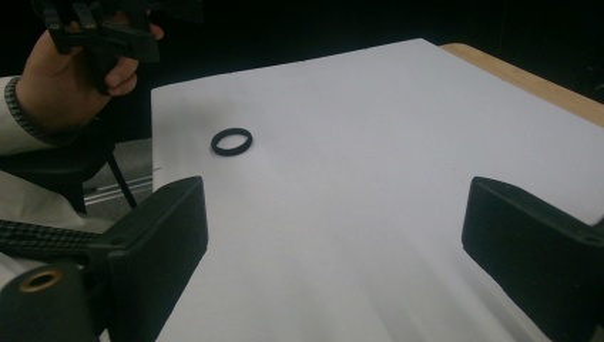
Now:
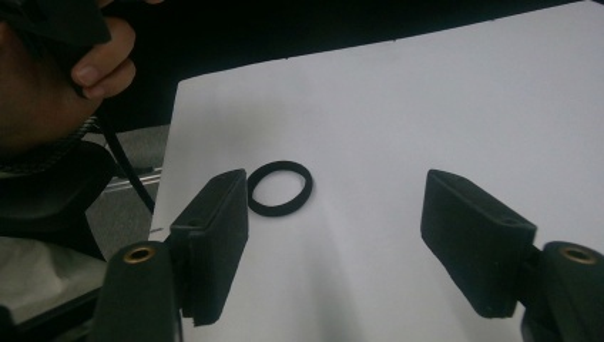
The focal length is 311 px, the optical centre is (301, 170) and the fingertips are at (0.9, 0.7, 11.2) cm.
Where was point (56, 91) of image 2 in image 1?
[88, 91]
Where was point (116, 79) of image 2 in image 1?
[128, 83]
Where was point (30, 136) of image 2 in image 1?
[65, 120]
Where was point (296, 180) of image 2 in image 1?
[243, 138]
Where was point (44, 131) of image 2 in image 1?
[74, 117]
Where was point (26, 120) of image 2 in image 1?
[68, 108]
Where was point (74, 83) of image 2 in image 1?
[105, 84]
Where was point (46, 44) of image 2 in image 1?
[89, 59]
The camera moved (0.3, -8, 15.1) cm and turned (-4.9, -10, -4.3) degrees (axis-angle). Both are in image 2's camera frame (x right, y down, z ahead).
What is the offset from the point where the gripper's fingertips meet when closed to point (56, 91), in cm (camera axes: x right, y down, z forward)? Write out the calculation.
Same point in image 1: (88, 91)
Lens distortion: small
With the camera's turn undone = (88, 91) rotated by (4.9, 10, 4.3) degrees = (162, 58)
Disparity in x = 162 - 56 = 106 px
Pixels from centre = 162 - 301 = -139 px
Depth = (focal length · move right - pixels from centre · move ahead) / disparity = (311 · 0.3 - (-139) · 15.1) / 106 = (93.3 - (-2098.9)) / 106 = 2192.2 / 106 = 20.7 cm
Right of the camera ≈ -16.5 cm
Down from the camera ≈ -5.3 cm
Offset = (right, down, depth) - fingertips = (-16.5, -5.3, 20.7) - (0.9, 0.7, 11.2) = (-17.4, -6.0, 9.5) cm
Would the fingertips close on that exact spot? no
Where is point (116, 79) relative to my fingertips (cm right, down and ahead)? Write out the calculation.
Same point in image 1: (128, 83)
Lens distortion: small
With the camera's turn undone = (128, 83) rotated by (4.9, 10, 4.3) degrees = (197, 51)
Disparity in x = 197 - 116 = 81 px
Pixels from centre = 197 - 301 = -104 px
Depth = (focal length · move right - pixels from centre · move ahead) / disparity = (311 · 0.3 - (-104) · 15.1) / 81 = (93.3 - (-1570.4)) / 81 = 1663.7 / 81 = 20.5 cm
Right of the camera ≈ -12.4 cm
Down from the camera ≈ -6.1 cm
Offset = (right, down, depth) - fingertips = (-12.4, -6.1, 20.5) - (0.9, 0.7, 11.2) = (-13.3, -6.8, 9.3) cm
Would the fingertips close on that exact spot? no
